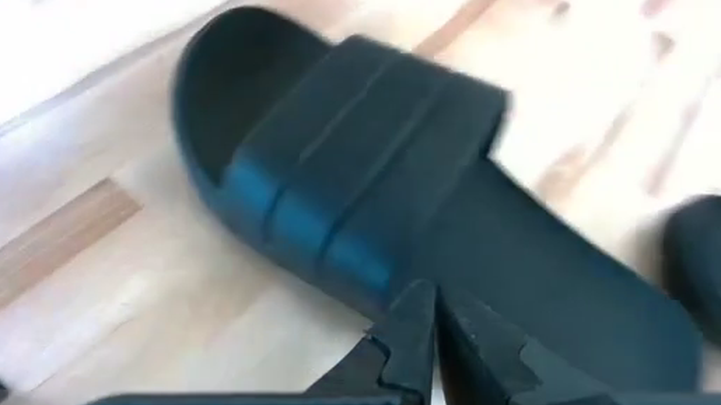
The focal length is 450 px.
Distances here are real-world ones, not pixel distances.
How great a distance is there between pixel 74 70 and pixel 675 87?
378mm

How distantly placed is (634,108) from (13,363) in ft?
1.192

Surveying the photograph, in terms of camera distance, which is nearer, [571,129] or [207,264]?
[207,264]

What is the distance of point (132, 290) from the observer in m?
0.190

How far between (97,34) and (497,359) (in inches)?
9.99

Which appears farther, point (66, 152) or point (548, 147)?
point (548, 147)

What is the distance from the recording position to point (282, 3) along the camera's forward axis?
10.92 inches

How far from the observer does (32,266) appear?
0.612ft

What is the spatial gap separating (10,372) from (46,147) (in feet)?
0.310

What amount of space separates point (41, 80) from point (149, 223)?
0.090m

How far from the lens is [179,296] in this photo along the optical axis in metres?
0.192

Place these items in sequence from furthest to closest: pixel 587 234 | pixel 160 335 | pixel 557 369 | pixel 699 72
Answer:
pixel 699 72, pixel 587 234, pixel 160 335, pixel 557 369

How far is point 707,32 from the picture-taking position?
35.6cm

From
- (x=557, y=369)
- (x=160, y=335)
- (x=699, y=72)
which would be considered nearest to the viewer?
(x=557, y=369)

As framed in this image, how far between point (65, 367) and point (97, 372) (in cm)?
1.1

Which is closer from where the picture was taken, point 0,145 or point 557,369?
point 557,369

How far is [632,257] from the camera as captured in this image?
0.247 meters

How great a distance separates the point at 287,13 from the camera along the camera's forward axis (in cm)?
27.5

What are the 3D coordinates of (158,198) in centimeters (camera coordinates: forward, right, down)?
(20.9, -8.9, -0.2)

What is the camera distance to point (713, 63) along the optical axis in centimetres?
33.8

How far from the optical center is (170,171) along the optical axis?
215 millimetres

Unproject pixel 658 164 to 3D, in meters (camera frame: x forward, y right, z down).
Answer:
(0.283, 0.196, -0.025)

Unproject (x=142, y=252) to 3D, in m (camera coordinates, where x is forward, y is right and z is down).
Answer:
(0.197, -0.092, 0.021)
